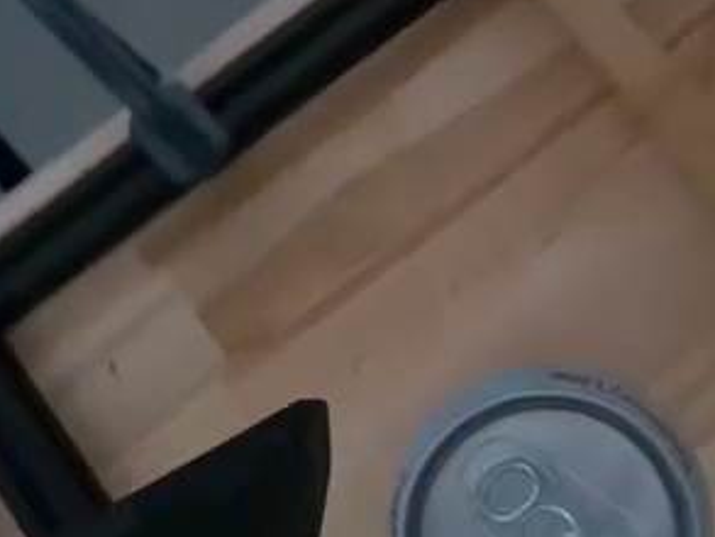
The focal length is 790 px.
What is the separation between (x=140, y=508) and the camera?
75 mm

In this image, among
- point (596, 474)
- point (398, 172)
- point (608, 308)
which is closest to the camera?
point (596, 474)

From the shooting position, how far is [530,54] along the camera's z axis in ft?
0.885

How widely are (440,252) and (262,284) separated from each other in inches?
2.43

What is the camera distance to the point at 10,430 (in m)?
0.269

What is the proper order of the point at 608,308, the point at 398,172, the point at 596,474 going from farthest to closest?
1. the point at 398,172
2. the point at 608,308
3. the point at 596,474

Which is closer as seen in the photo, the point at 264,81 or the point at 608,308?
the point at 608,308

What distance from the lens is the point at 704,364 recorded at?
9.42 inches

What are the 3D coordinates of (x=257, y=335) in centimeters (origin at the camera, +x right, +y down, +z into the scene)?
(-3.2, 2.3, 27.5)

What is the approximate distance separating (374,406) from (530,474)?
0.135 meters

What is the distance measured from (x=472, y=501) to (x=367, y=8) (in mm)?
195

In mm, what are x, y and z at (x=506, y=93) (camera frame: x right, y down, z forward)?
(51, -60, 269)

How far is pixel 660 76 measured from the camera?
258 millimetres

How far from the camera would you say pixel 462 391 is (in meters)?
0.256

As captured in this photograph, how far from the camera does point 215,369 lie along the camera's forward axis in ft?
0.906

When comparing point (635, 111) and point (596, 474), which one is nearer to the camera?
point (596, 474)

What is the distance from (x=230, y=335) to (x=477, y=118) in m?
0.112

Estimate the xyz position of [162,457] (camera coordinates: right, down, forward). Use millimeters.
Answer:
(-64, 64, 275)

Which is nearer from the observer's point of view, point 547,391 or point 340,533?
point 547,391

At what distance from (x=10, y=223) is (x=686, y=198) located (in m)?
0.228

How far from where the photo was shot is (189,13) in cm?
115.9

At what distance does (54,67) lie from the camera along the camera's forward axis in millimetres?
1178
